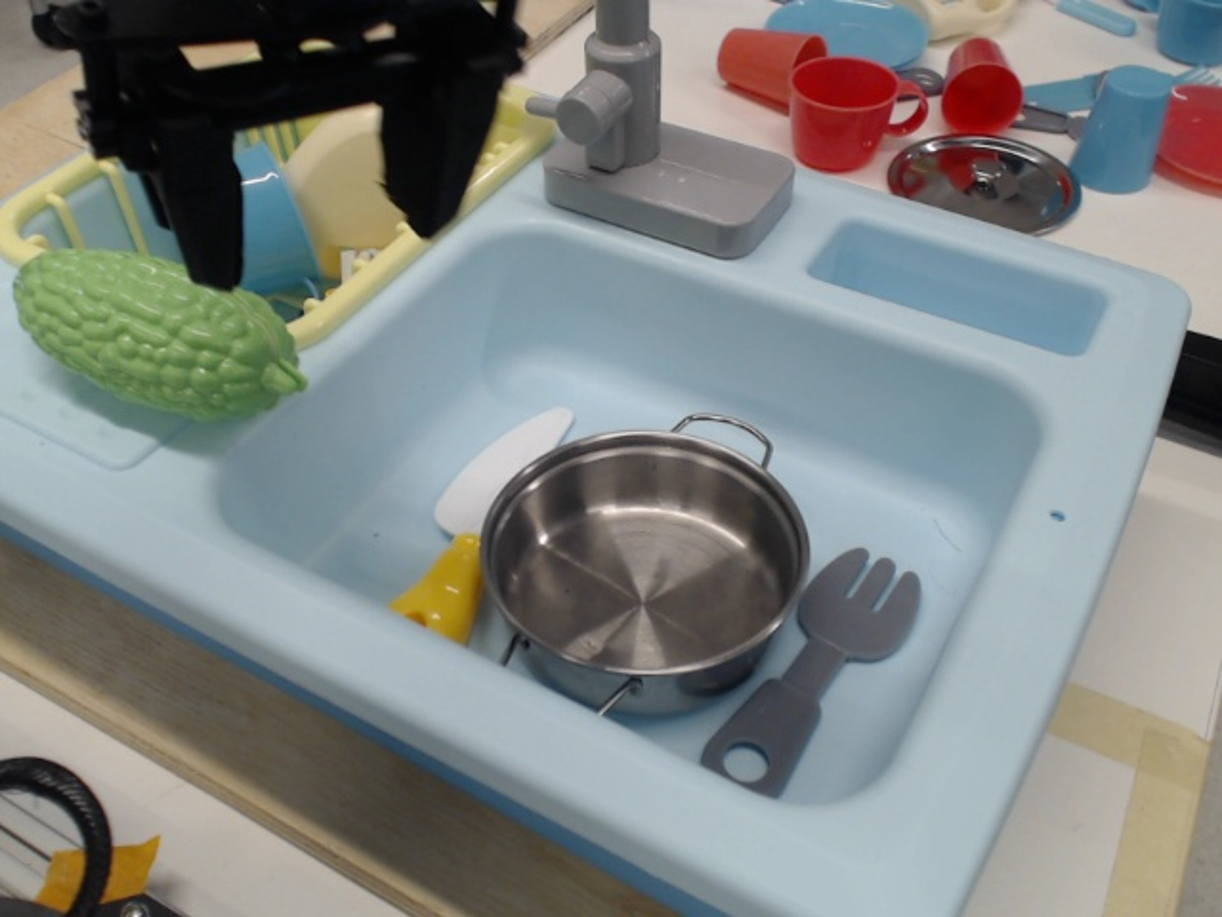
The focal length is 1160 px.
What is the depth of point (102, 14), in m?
0.22
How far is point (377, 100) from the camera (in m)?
0.26
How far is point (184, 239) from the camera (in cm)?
25.0
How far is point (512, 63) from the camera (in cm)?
27.7
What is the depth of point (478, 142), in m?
0.28
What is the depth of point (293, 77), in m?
0.25
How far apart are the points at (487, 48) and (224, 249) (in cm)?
7.4
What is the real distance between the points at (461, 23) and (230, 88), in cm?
5.3
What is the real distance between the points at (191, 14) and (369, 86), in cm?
4.4
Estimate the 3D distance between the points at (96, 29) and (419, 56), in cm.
7.1
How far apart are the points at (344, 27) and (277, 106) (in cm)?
2.6
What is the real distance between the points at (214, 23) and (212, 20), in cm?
0.1
